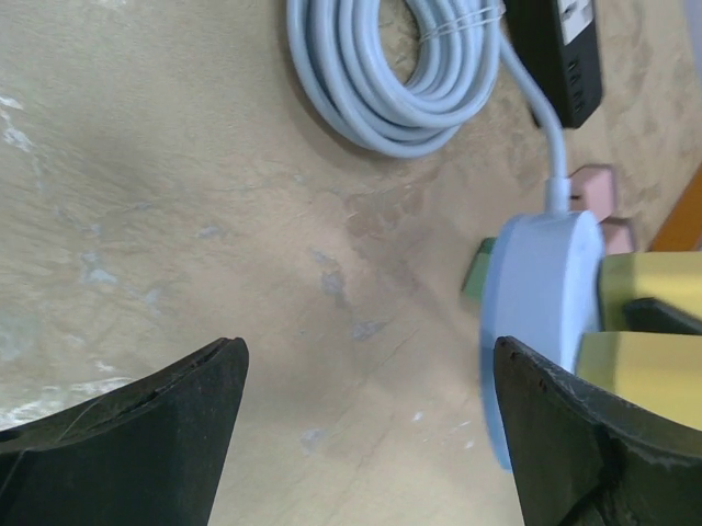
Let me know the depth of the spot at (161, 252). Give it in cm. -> 21.2 cm from the camera.
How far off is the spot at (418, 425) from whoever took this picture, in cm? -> It's roughly 32.5 cm from the lens.
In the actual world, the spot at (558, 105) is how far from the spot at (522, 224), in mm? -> About 187 mm.
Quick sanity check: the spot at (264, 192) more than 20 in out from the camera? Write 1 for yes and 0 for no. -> 0
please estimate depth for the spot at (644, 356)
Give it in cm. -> It's 14.1 cm away.
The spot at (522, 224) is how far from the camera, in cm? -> I'd say 17.4 cm.
